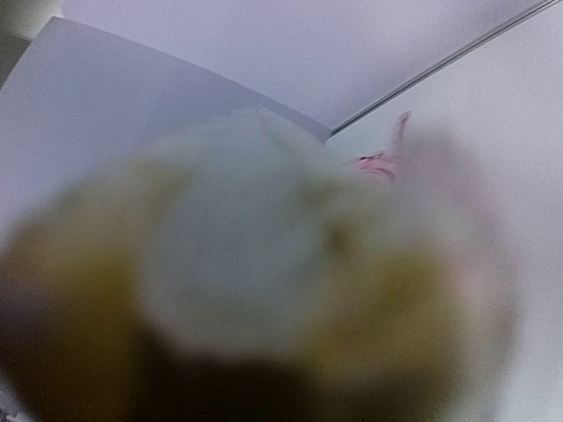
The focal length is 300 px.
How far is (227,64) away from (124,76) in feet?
0.946

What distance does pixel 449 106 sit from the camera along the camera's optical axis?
40.8cm

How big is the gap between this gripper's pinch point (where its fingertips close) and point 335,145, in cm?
74.9

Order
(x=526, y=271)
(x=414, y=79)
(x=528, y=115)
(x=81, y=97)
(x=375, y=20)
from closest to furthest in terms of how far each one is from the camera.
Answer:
(x=526, y=271) → (x=528, y=115) → (x=375, y=20) → (x=414, y=79) → (x=81, y=97)

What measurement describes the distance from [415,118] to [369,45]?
18.1 centimetres

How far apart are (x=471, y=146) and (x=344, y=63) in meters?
0.371

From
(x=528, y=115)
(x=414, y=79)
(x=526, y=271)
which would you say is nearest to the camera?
(x=526, y=271)

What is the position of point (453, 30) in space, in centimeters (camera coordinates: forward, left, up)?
(40.4, -31.4, 31.9)

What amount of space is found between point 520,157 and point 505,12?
0.278 m

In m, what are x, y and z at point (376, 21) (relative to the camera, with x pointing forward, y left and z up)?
(0.462, -0.186, 0.350)

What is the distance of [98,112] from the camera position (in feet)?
2.213

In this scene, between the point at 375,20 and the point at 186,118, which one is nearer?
the point at 375,20

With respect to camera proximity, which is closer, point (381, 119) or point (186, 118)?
point (381, 119)

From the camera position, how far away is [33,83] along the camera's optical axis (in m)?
0.602

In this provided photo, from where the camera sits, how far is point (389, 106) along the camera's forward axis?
23.32 inches

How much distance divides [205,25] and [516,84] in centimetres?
63.7

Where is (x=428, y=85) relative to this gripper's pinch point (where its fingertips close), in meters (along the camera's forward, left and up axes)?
(0.385, -0.282, 0.284)

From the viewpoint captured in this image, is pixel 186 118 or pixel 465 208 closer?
pixel 465 208

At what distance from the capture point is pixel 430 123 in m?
0.446

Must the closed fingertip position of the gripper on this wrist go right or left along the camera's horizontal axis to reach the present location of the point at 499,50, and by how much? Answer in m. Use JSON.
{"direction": "right", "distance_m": 0.334}

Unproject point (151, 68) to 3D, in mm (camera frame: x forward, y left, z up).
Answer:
(735, 344, 401)

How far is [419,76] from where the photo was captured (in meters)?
0.535

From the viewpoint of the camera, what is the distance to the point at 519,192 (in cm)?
25.5

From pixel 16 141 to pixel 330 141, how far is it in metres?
0.874

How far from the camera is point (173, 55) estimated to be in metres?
0.755

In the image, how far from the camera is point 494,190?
0.290m
